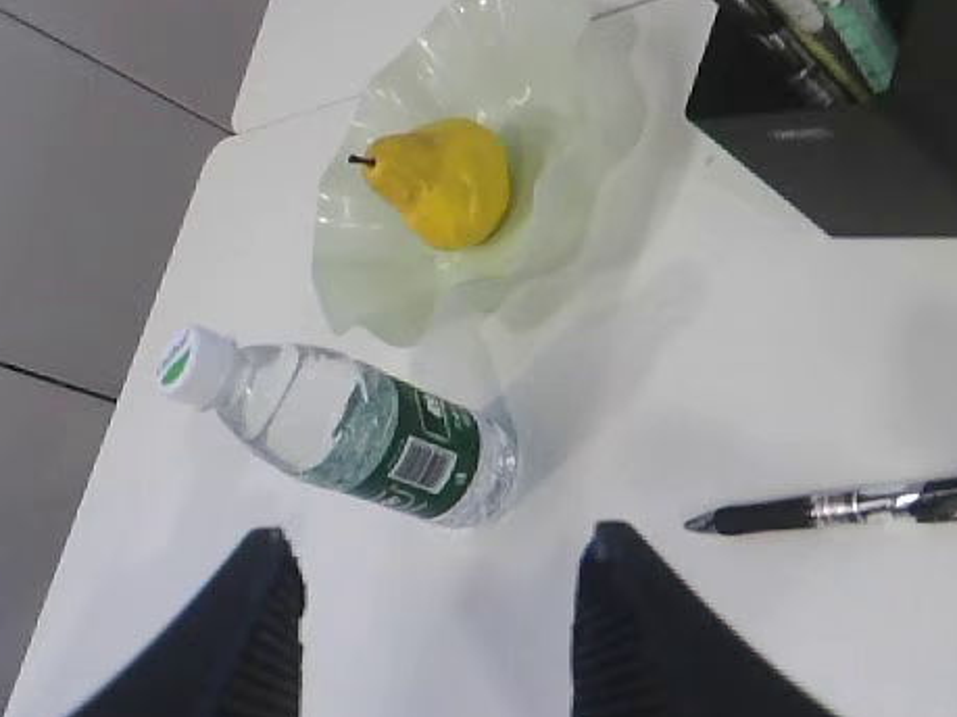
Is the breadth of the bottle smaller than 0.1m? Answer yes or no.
yes
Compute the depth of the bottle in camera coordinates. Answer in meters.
0.441
